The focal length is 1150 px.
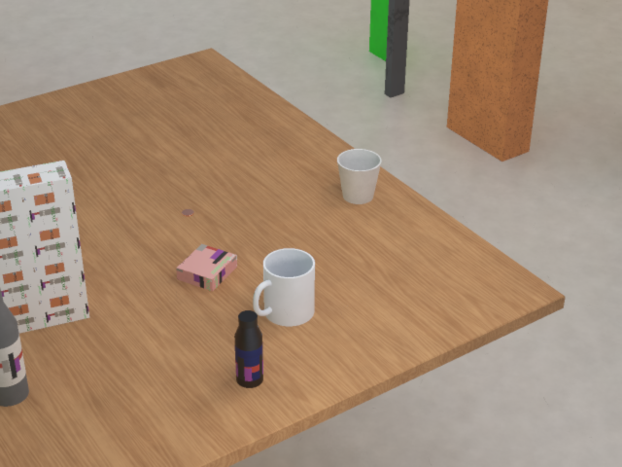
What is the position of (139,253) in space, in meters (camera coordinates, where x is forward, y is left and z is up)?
(2.143, 0.320, -0.037)

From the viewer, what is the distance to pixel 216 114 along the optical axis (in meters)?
2.598

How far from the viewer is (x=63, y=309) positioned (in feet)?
6.406

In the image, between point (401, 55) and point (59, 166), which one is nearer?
point (59, 166)

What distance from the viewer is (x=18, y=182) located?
1810 millimetres

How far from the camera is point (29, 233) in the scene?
184.9 cm

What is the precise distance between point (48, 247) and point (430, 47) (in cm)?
291.1

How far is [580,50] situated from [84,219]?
282.3 cm

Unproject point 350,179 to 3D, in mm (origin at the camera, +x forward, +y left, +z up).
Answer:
(2249, -77, 106)

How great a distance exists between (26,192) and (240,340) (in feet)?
1.344

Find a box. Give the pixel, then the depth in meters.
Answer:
(207, 267), 2.060 meters

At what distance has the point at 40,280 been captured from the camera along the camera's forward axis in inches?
74.98

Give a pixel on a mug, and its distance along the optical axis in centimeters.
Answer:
(287,293), 192.6 centimeters

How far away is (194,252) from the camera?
2.098 metres

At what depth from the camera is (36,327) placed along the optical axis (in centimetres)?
195.1

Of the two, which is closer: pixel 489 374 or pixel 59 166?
pixel 59 166

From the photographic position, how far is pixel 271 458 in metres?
2.670

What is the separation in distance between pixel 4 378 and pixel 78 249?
25.3 centimetres

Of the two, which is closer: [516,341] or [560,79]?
[516,341]
